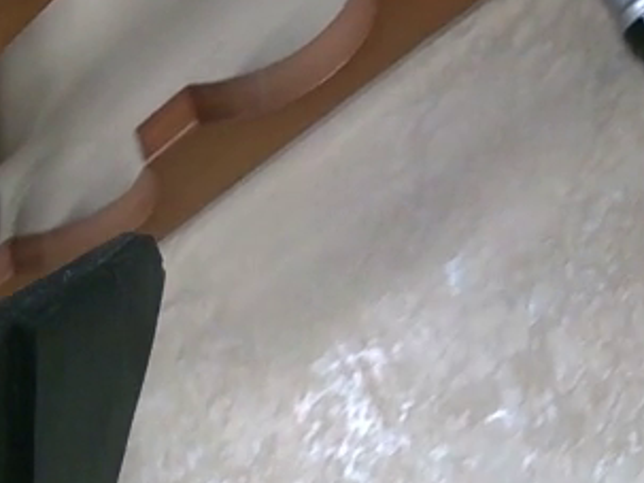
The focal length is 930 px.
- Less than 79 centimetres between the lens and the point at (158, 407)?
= Yep.
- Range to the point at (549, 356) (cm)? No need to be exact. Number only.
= 25
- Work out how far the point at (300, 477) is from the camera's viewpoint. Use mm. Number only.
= 301
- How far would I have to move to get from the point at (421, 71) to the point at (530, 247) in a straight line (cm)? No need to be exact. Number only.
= 7
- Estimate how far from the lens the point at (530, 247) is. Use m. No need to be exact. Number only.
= 0.26
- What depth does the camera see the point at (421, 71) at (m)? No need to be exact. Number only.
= 0.28
